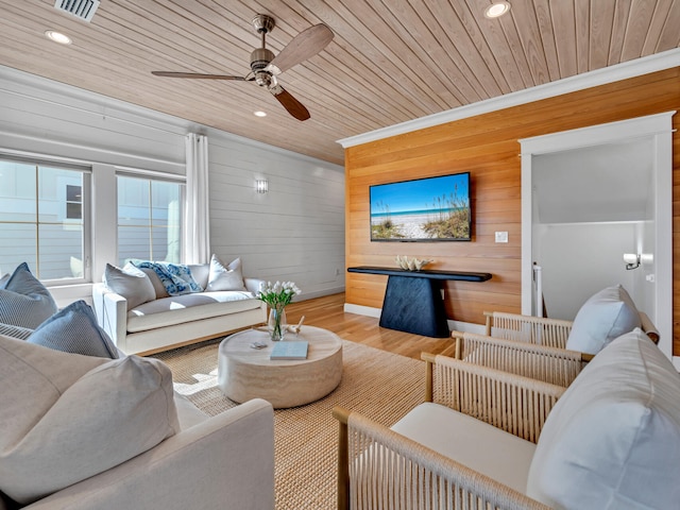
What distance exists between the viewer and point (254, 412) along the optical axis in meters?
0.98

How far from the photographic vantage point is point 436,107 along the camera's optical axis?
369 centimetres

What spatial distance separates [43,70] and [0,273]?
6.34ft

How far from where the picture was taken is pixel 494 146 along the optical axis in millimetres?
3588

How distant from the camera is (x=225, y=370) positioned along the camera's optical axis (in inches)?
88.0

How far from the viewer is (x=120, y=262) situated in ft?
12.5

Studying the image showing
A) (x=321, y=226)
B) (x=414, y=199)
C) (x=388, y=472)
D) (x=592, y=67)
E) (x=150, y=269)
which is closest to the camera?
(x=388, y=472)

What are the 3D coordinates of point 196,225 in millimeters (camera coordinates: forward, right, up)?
(4230, -1879, 381)

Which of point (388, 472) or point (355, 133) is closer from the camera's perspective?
point (388, 472)

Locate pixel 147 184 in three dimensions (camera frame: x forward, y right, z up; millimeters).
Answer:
(4055, -2413, 884)

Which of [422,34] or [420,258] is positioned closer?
[422,34]

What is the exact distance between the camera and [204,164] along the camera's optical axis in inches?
171

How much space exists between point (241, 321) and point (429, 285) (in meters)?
2.23

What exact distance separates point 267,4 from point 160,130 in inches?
105

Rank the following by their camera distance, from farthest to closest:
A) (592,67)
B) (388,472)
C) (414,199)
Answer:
(414,199)
(592,67)
(388,472)

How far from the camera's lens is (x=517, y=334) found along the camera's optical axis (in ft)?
7.60

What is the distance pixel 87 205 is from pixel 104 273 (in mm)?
862

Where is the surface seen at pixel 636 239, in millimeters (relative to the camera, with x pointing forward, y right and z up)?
(3906, 3579, 186)

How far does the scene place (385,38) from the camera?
2414 mm

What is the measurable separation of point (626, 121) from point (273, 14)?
3.09 m

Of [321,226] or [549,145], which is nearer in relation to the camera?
[549,145]

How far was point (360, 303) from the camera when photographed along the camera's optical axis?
487cm

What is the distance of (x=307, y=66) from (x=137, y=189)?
263 centimetres
